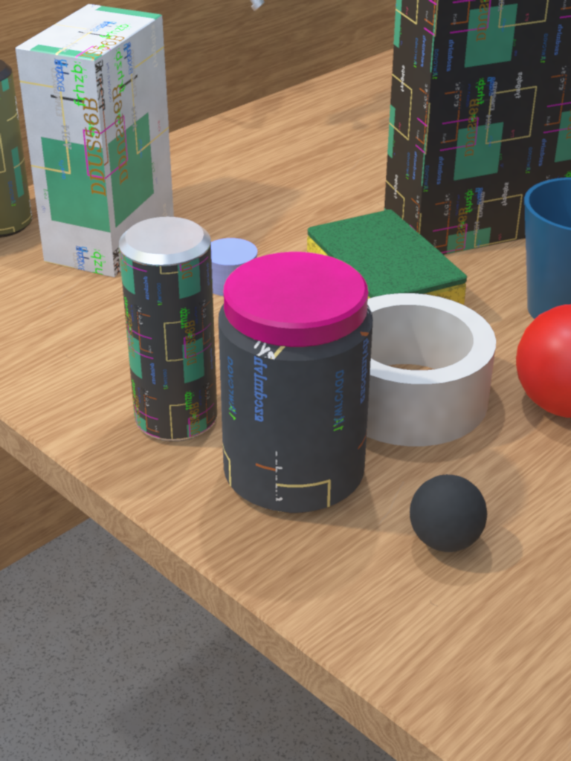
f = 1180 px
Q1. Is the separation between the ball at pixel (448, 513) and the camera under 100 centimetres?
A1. yes

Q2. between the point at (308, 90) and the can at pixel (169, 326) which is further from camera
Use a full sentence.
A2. Looking at the point at (308, 90) and the can at pixel (169, 326), the one further back is the point at (308, 90).

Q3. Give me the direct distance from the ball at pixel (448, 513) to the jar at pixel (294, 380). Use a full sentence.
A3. distance from the ball at pixel (448, 513) to the jar at pixel (294, 380) is roughly 10.9 centimetres

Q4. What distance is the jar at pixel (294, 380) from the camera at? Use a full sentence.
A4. The distance from the camera to the jar at pixel (294, 380) is 62.0 centimetres.

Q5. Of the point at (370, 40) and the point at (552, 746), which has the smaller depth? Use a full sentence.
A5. Between the point at (370, 40) and the point at (552, 746), the one more in the foreground is the point at (552, 746).

